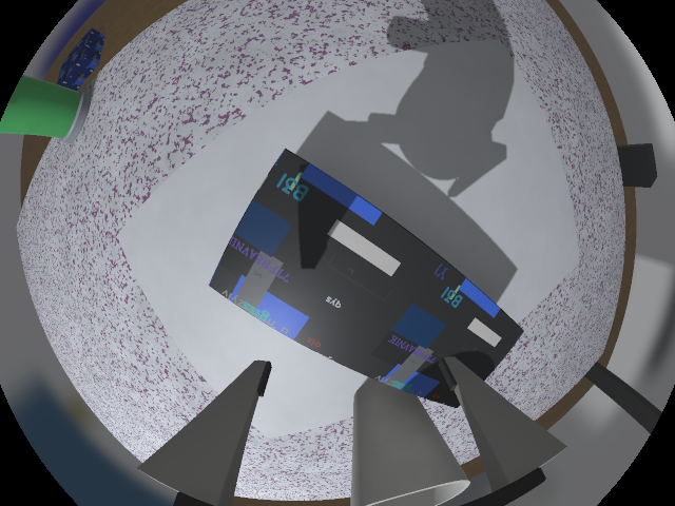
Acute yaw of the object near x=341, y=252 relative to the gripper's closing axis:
33 deg
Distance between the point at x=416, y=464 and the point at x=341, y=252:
15.4 cm
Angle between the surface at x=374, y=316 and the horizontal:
0 deg
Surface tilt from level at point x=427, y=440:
84 deg
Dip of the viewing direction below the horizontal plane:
79 deg
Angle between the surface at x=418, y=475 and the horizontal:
85 deg
